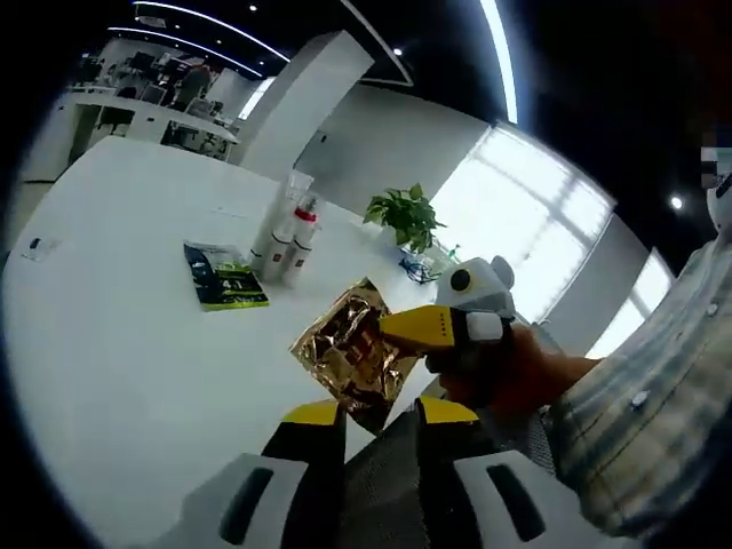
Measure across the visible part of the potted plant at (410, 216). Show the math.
True size ≈ 31.6 cm
Edge pixels: (380, 195), (431, 231)
Apparent size = √((431 - 380)² + (231 - 195)²) = 62 px
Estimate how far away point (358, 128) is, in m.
2.850
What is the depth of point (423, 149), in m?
2.515
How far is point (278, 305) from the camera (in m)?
0.353
